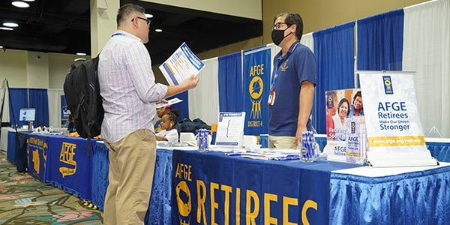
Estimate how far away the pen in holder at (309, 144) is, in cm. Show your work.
Edge pixels: (310, 131), (309, 162)
Real span ~ 11.2 cm
Span in the image = sqrt((310 - 309)**2 + (162 - 131)**2) = 31 px
Focal length ~ 390 px
Depth = focal length * real span / span in the image = 390 * 11.2 / 31 = 140.9 cm
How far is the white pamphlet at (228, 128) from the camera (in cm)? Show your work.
Edge pixels: (230, 111), (230, 145)
Real span ~ 17.9 cm
Span in the image = 145 - 111 = 34 px
Depth = focal length * real span / span in the image = 390 * 17.9 / 34 = 205.3 cm
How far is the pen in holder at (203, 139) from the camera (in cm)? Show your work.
Edge pixels: (202, 128), (203, 151)
Real span ~ 11.3 cm
Span in the image = sqrt((203 - 202)**2 + (151 - 128)**2) = 23 px
Depth = focal length * real span / span in the image = 390 * 11.3 / 23 = 191.6 cm
